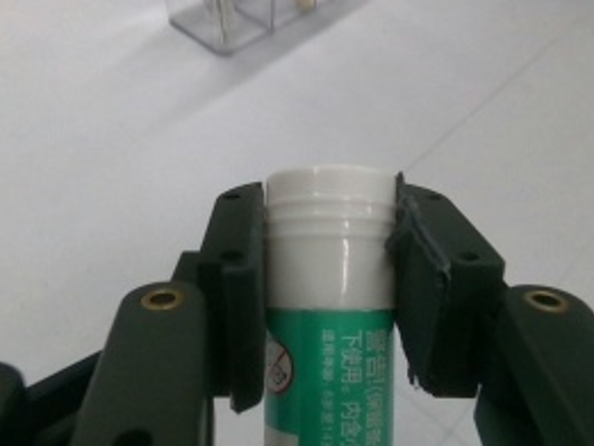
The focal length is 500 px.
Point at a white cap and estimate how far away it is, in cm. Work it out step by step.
Location: (328, 199)
Edge pixels: (331, 167), (331, 308)
Size in pixels = 308 - 167 = 141 px
Real size ≈ 2.7 cm
Distance = focal length * real size / size in pixels = 500 * 2.7 / 141 = 9.6 cm
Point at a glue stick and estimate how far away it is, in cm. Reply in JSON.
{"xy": [328, 433], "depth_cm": 8.7}
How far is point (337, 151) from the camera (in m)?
0.265
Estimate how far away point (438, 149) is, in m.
0.268
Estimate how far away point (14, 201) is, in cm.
23.7
